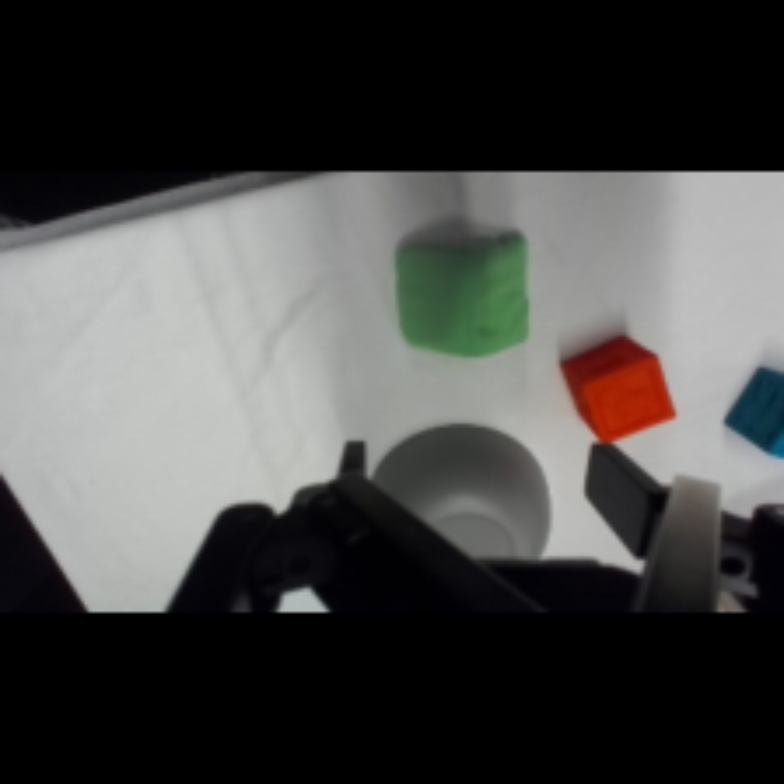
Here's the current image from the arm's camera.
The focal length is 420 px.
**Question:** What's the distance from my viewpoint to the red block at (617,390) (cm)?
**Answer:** About 31 cm

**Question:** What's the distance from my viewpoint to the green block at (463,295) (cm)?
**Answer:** About 31 cm

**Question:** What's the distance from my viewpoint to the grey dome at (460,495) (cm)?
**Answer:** About 34 cm

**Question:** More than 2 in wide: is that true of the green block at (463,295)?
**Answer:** Yes

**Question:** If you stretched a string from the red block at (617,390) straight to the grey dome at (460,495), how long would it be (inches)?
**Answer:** About 6 in

